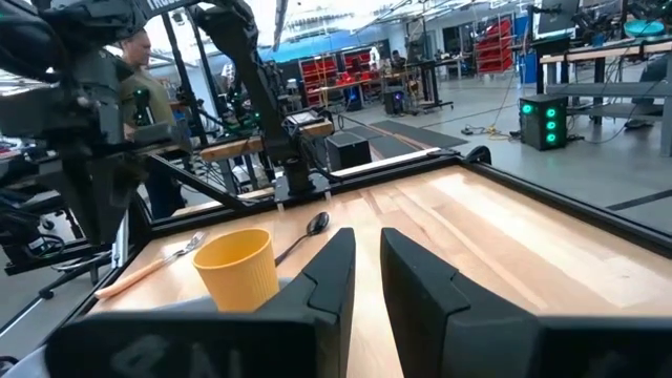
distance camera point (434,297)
Measured from the camera, point (434,297) is 2.5 inches away.

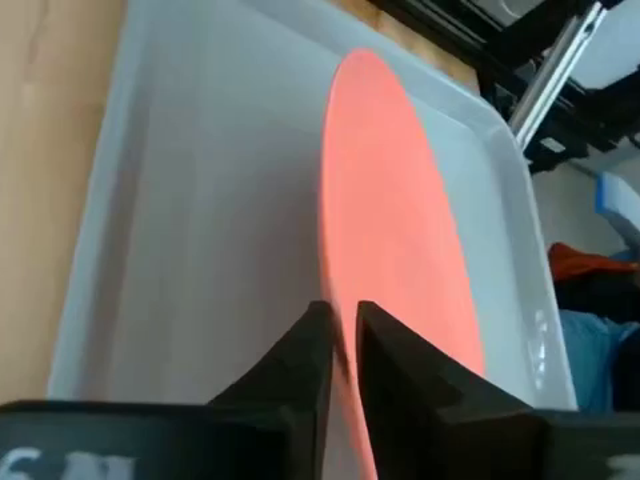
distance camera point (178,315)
Measured from the camera, point (178,315) is 6.9 inches away.

